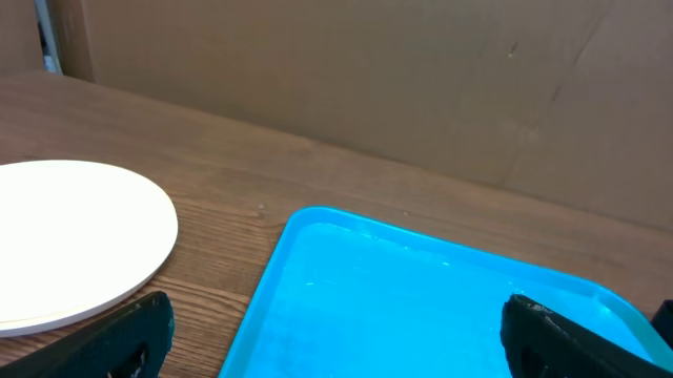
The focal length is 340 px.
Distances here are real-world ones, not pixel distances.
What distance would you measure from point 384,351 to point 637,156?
60.6cm

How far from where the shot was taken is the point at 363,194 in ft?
1.610

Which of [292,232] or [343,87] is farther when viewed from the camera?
[343,87]

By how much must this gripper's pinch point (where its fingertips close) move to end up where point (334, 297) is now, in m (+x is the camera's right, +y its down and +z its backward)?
(-0.002, 0.065, -0.217)

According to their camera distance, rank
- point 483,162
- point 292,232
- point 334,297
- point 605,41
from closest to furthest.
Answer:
1. point 334,297
2. point 292,232
3. point 605,41
4. point 483,162

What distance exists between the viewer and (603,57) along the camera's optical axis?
1.668 ft

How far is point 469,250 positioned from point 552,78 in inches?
12.95

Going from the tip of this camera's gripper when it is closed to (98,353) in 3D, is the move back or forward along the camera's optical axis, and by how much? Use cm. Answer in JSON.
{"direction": "back", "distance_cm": 2.9}

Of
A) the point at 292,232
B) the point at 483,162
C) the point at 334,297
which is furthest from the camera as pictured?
the point at 483,162

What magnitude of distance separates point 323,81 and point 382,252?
0.323 m

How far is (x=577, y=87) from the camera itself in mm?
534

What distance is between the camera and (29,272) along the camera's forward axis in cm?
25.3

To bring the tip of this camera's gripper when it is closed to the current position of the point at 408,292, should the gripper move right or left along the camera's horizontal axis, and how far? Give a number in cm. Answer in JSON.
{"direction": "right", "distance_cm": 7.1}

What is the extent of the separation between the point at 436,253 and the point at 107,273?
33.0 centimetres

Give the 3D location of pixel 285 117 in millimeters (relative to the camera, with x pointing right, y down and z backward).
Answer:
(-95, -131, -614)

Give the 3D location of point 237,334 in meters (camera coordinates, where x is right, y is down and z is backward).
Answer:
(-0.073, 0.104, -0.245)

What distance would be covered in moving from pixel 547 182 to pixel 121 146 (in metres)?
0.696

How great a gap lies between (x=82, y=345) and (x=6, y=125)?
51.9cm

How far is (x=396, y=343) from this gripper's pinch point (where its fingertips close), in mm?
219

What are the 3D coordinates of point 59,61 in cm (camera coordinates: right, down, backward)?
(-50.8, -23.5, -61.5)

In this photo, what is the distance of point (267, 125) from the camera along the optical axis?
0.627 m

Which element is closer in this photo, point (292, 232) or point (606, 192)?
point (292, 232)

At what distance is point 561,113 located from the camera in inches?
21.97

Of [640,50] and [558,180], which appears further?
[558,180]

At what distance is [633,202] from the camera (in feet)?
2.079

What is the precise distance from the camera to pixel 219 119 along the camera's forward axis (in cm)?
59.0

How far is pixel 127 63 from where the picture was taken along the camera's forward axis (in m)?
0.608
